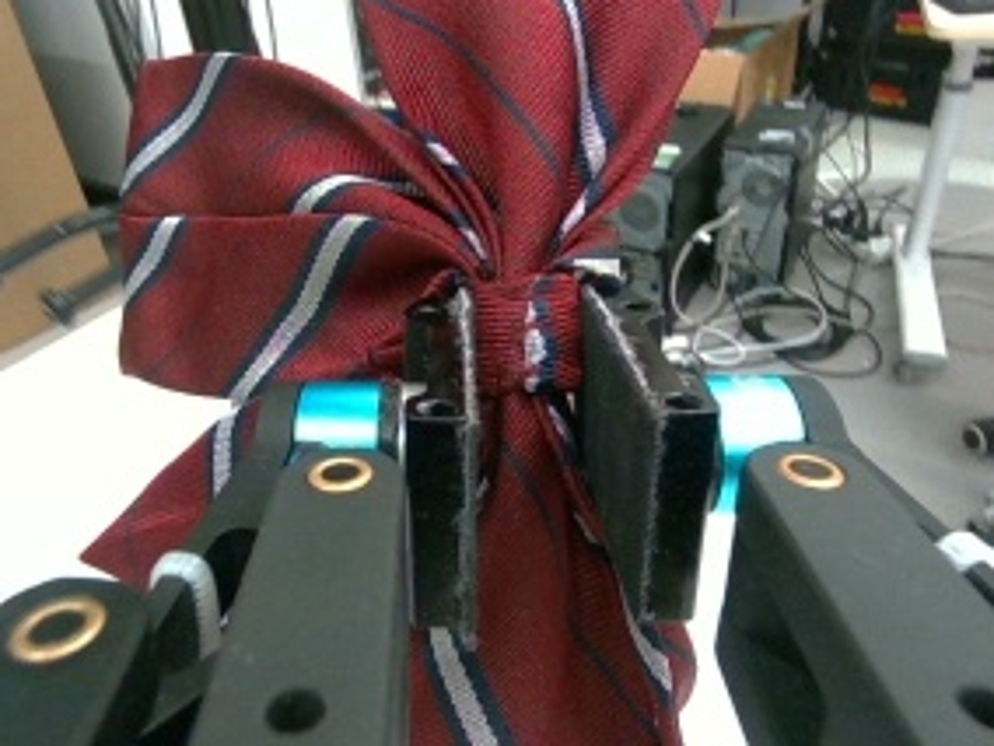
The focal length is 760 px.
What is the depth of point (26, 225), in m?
1.729
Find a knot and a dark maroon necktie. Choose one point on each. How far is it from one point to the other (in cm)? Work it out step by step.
Knot: at (526, 316), depth ≈ 10.5 cm
Dark maroon necktie: at (264, 250), depth ≈ 11.4 cm
Offset across the image ≈ 4.0 cm
Depth offset = 11.4 − 10.5 = 0.9 cm
Total distance = √(offset across the image² + depth offset²) = √(4.0² + 0.9²) = 4.1 cm
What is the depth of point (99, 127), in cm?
210.6
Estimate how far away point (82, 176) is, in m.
2.249
